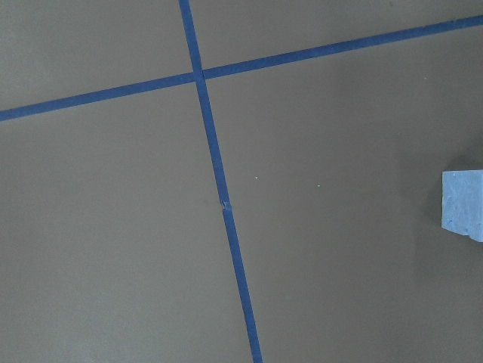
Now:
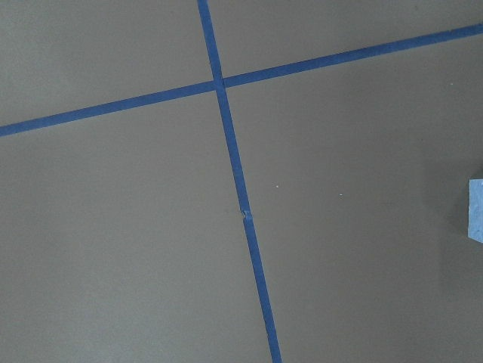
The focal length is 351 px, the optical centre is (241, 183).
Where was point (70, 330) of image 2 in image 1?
[47, 323]
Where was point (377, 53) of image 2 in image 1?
[354, 47]
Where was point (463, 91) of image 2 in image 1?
[436, 85]
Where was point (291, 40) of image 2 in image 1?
[270, 33]
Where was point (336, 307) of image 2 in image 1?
[314, 297]
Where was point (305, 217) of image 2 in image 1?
[284, 208]
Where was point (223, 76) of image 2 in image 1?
[203, 67]
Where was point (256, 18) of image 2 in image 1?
[236, 11]
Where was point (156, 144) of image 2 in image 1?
[135, 135]
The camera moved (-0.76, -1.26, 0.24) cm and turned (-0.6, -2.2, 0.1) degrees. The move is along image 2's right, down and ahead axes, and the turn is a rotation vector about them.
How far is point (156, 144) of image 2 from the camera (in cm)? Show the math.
In image 1: (135, 135)
Lens distortion: small
Without the rotation = (135, 135) rotated by (0.6, 2.2, -0.1) degrees = (149, 132)
Parallax in y = 132 - 144 = -12 px
Pixels from centre = 132 - 183 = -51 px
Depth = (focal length * move down - pixels from centre * move ahead) / parallax = (351 * (-1.26) - (-51) * 0.24) / (-12) = (-442.26 - (-12.24)) / (-12) = -430.02 / (-12) = 35.8 cm
